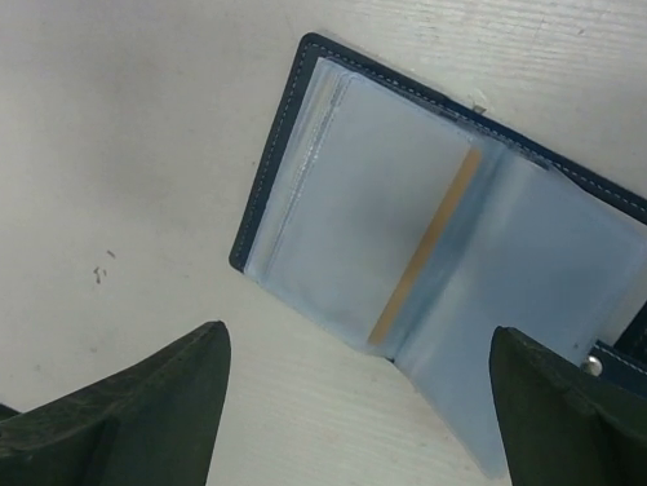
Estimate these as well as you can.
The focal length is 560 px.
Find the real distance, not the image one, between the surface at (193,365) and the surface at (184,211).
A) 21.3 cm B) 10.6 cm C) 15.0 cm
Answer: C
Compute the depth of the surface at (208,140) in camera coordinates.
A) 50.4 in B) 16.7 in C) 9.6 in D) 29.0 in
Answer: C
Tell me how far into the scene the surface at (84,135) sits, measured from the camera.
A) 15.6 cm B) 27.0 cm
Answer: B
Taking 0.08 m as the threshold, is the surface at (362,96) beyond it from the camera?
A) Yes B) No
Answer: A
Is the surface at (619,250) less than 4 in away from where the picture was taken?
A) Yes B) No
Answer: B
